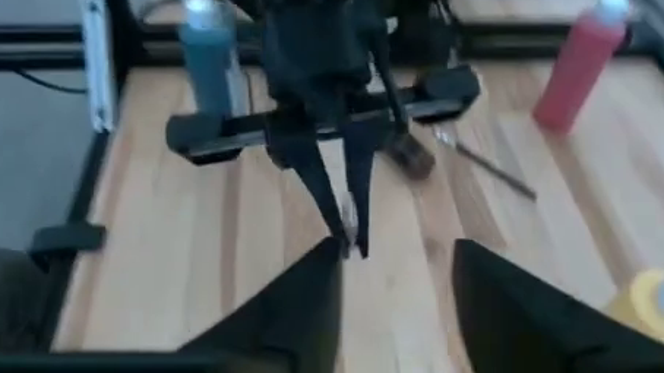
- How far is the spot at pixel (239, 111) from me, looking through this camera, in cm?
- The spot at pixel (239, 111) sits about 50.5 centimeters away.
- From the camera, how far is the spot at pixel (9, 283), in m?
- The spot at pixel (9, 283) sits about 0.425 meters away.
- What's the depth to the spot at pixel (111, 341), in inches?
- Around 15.6 inches.
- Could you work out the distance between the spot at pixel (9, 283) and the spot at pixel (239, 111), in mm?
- 257 millimeters
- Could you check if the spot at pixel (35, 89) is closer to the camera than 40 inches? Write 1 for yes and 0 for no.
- 0
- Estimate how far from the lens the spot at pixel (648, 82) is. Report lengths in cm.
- That's 63.5 centimeters.
